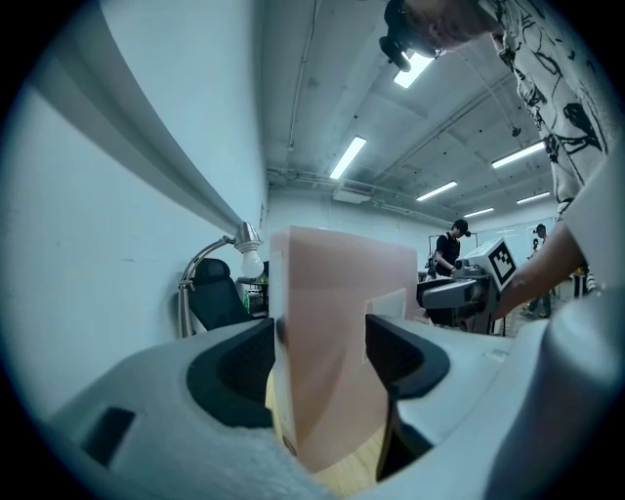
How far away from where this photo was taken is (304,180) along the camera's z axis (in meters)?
3.455

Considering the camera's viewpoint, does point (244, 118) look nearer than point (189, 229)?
No

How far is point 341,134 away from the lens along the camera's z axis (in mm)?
2241

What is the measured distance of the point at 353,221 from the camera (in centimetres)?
432.1

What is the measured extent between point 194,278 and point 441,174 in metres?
5.320

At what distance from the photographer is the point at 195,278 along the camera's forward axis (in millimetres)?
715

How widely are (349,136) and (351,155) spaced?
59.9 centimetres

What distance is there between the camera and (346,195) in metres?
3.799

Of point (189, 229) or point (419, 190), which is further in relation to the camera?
point (419, 190)

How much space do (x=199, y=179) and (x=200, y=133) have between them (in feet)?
0.857

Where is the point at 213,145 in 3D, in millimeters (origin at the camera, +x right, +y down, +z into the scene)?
(-641, -632, 698)

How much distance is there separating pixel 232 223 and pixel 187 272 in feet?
5.339

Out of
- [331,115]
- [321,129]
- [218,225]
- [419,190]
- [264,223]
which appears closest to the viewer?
[218,225]

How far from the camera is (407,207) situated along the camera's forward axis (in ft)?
14.362

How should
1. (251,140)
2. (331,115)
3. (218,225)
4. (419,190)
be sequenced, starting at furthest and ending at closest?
(419,190) > (331,115) > (251,140) > (218,225)

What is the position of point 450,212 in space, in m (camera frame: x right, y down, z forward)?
(5.669, -1.490, 4.896)

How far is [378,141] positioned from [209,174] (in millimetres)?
2988

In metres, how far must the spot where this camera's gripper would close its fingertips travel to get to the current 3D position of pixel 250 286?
3.019

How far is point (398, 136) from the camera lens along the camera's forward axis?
7.190 ft

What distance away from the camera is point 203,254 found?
0.296 m

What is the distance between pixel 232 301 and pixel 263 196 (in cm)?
251.4

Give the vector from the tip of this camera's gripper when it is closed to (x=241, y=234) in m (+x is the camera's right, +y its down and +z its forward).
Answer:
(-0.170, -0.081, 0.189)

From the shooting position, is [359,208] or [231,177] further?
[359,208]

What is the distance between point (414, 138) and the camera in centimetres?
214.5

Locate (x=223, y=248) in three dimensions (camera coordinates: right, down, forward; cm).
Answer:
(-99.0, 1.1, 141.1)

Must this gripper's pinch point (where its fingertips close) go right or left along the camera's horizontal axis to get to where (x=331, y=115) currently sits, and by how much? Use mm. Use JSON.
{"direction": "right", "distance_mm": 224}

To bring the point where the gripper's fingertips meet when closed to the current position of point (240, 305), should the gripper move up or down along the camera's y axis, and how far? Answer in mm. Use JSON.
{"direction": "down", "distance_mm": 392}
